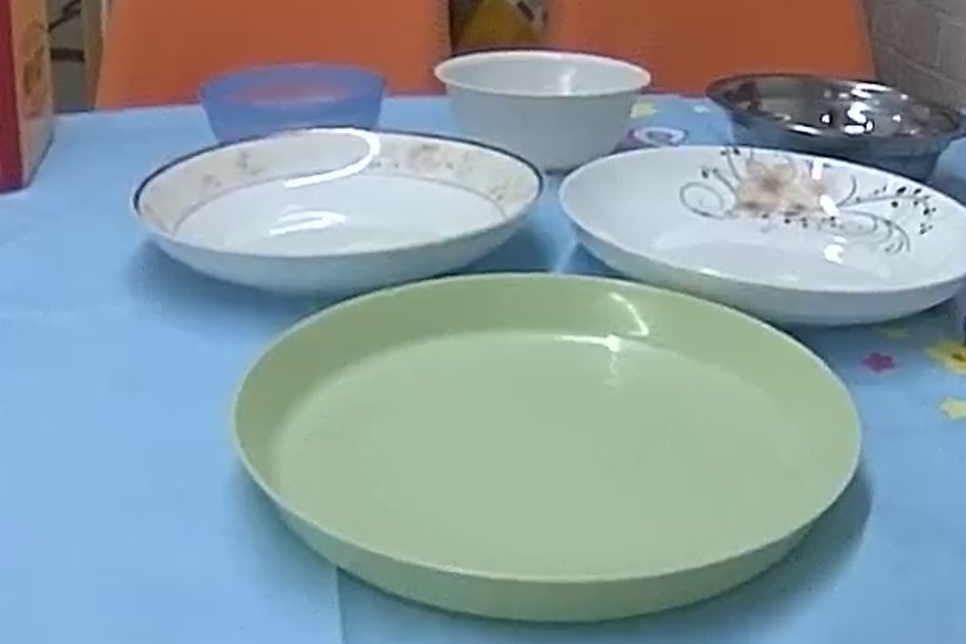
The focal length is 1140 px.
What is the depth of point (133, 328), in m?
0.406
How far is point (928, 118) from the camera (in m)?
0.604
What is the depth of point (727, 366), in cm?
38.2
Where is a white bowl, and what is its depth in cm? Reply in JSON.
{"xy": [559, 107], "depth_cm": 56.4}
